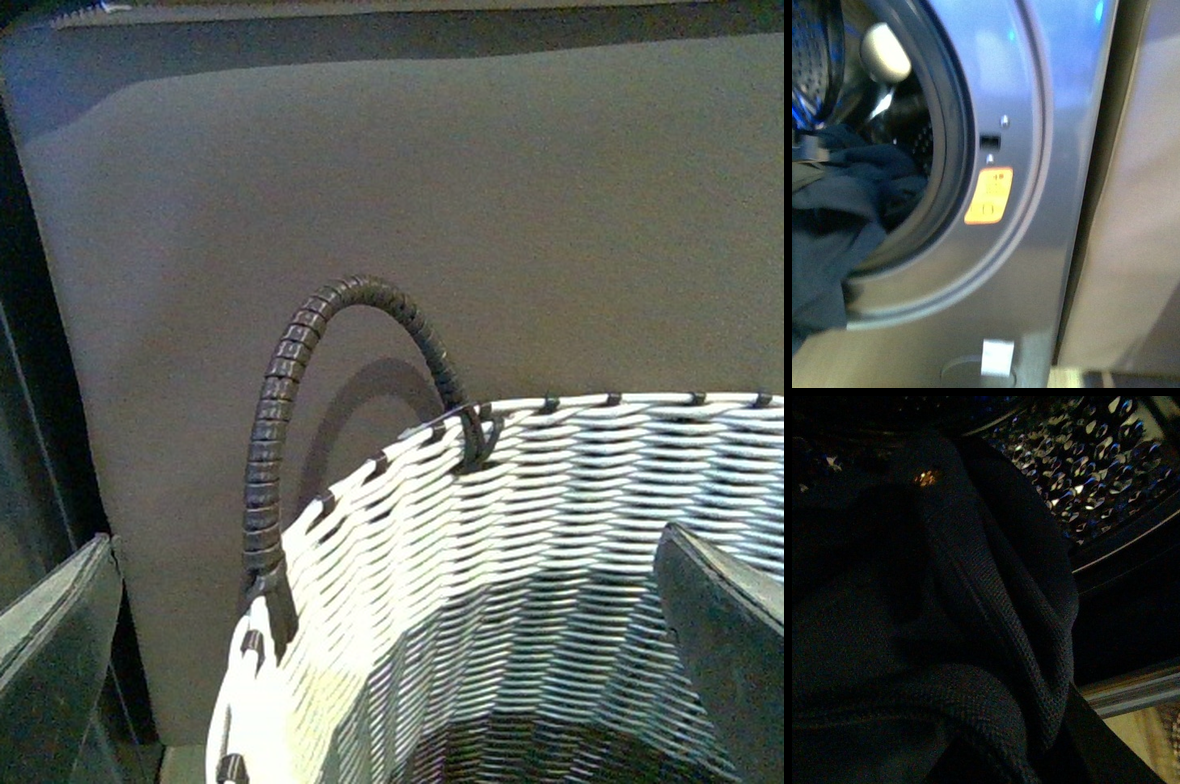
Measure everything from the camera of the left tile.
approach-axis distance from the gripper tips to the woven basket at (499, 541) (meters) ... 0.185
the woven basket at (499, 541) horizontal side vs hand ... right
